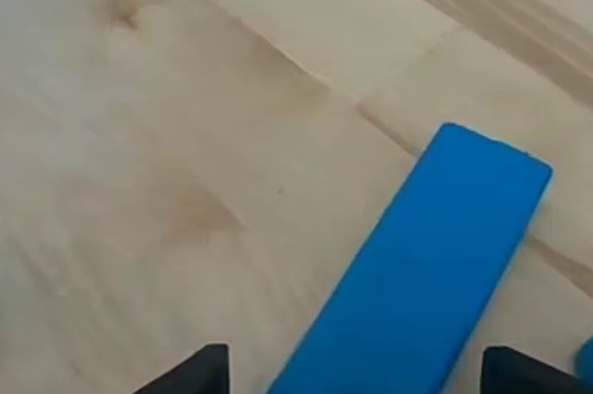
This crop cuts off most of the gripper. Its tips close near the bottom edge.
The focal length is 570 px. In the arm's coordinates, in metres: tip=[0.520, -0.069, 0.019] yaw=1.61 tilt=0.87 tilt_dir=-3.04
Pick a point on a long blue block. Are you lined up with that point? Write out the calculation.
Long blue block: at (402, 316)
Spot straight below the gripper: (361, 381)
Offset right in the picture ≈ 0.009 m
Offset up in the picture ≈ 0.014 m
Picture right, in the arm's axes = (cos(yaw), sin(yaw)) = (cos(1.61), sin(1.61)) = (-0.039, 0.999)
Picture up, in the arm's axes = (-sin(yaw), cos(yaw)) = (-0.999, -0.039)
Move = offset right · picture right + offset up · picture up = 0.009 · (-0.039, 0.999) + 0.014 · (-0.999, -0.039) = (-0.014, 0.008) m
New position = tip + move = (0.520, -0.069) + (-0.014, 0.008) = (0.506, -0.061) m
Distance to move = √((-0.014)² + 0.008²) = 0.016 m
Lined up (within 0.02 m)? 0.016 < 0.02, so yes
